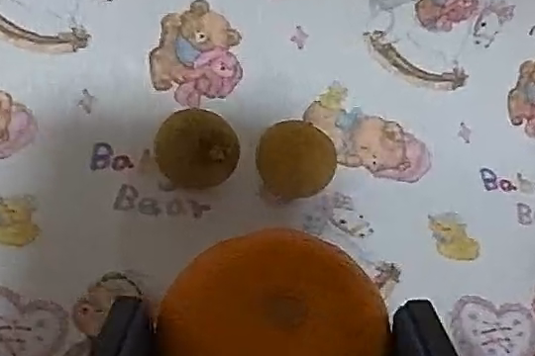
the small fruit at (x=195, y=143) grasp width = 2.4 centimetres
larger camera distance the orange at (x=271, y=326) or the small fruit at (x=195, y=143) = The small fruit
